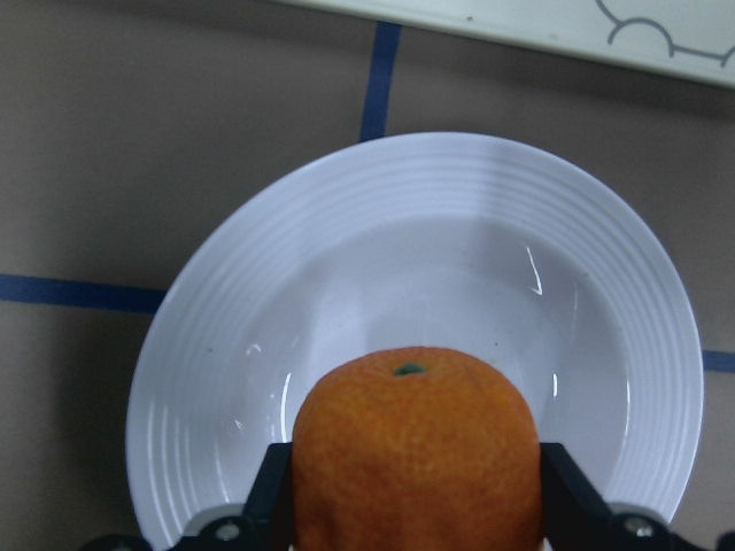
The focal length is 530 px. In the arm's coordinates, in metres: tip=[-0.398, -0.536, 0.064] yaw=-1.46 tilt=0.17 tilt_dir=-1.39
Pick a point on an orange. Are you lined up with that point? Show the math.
Orange: at (417, 452)
Going straight down, the gripper lands at: (411, 468)
Error right in the picture: about -0.005 m
Error up in the picture: about 0.018 m
Picture right, in the arm's axes = (cos(yaw), sin(yaw)) = (cos(-1.46), sin(-1.46)) = (0.111, -0.994)
Picture up, in the arm's axes = (-sin(yaw), cos(yaw)) = (0.994, 0.111)
Move = error right * picture right + error up * picture up = -0.005 * (0.111, -0.994) + 0.018 * (0.994, 0.111) = (0.017, 0.007) m
Goal = tip + move = (-0.398, -0.536) + (0.017, 0.007) = (-0.381, -0.529) m
Distance to move = sqrt(0.017^2 + 0.007^2) = 0.018 m
Lined up (within 0.02 m)? 0.018 < 0.02, so yes
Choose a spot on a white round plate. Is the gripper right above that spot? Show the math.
White round plate: at (473, 243)
Going straight down, the gripper lands at: (411, 468)
Error right in the picture: about 0.037 m
Error up in the picture: about 0.065 m
Picture right, in the arm's axes = (cos(yaw), sin(yaw)) = (cos(-1.46), sin(-1.46)) = (0.111, -0.994)
Picture up, in the arm's axes = (-sin(yaw), cos(yaw)) = (0.994, 0.111)
Move = error right * picture right + error up * picture up = 0.037 * (0.111, -0.994) + 0.065 * (0.994, 0.111) = (0.069, -0.030) m
Goal = tip + move = (-0.398, -0.536) + (0.069, -0.030) = (-0.329, -0.566) m
Distance to move = sqrt(0.069^2 + (-0.030)^2) = 0.075 m
Lined up (within 0.02 m)? 0.075 >= 0.02, so no
